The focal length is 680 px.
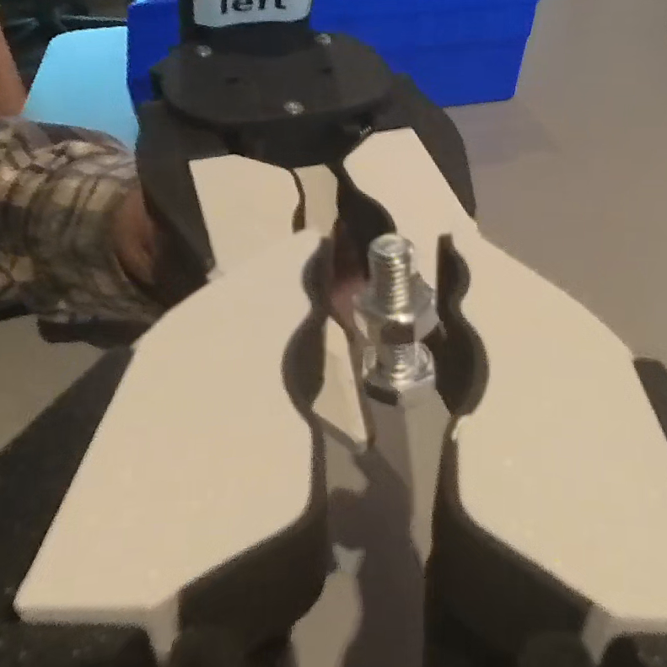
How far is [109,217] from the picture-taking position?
29.6 centimetres

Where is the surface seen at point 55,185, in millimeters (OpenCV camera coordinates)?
(-124, -69, 313)

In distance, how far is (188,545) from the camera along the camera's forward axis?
7.1 centimetres

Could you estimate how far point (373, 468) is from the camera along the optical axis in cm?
28.9

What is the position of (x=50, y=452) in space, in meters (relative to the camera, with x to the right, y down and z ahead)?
(-0.032, 0.013, 0.082)

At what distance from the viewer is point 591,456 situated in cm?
7.8

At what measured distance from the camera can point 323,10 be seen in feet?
1.419

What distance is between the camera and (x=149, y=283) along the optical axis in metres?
0.294

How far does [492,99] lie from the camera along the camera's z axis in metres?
0.512

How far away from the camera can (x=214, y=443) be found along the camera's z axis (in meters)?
0.082

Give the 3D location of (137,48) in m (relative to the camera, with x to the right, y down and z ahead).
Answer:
(-0.124, -0.185, 0.433)

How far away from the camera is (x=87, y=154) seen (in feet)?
1.062
